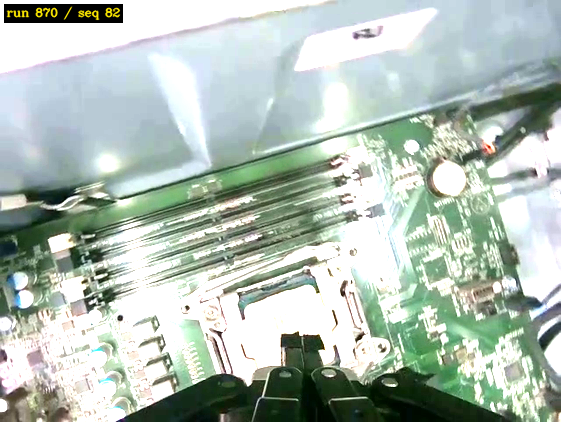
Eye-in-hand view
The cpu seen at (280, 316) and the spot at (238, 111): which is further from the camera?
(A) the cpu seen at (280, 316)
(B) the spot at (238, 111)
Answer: (A)
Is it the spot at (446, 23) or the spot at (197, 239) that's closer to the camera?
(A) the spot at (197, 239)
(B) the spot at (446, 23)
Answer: (B)
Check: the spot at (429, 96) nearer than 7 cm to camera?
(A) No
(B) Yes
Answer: (A)
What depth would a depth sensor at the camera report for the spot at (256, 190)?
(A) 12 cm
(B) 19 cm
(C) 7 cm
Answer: (B)
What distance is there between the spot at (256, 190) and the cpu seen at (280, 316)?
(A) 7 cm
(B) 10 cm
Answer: (A)
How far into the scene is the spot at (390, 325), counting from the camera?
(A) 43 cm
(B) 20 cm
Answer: (B)
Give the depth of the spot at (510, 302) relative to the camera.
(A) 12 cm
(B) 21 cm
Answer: (B)
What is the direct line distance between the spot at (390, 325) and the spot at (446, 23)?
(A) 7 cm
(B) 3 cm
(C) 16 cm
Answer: (C)
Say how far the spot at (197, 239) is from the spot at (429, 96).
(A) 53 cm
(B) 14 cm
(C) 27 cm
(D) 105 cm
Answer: (B)
